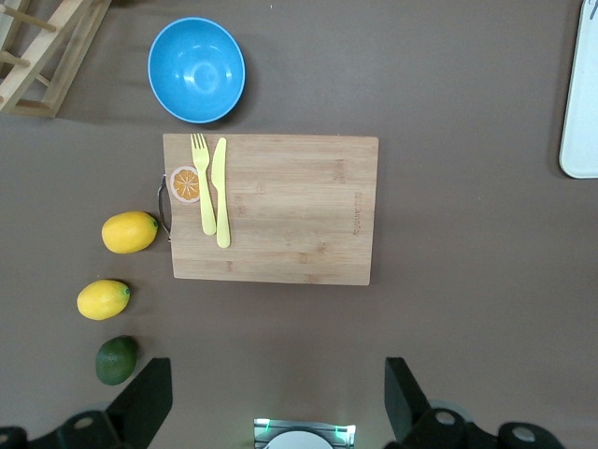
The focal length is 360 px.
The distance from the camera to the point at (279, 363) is 25.6 inches.
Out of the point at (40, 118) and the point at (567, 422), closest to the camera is the point at (40, 118).
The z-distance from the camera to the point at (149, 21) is 20.6 inches.
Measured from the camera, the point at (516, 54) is 20.1 inches away.
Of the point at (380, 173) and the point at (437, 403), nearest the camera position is the point at (380, 173).
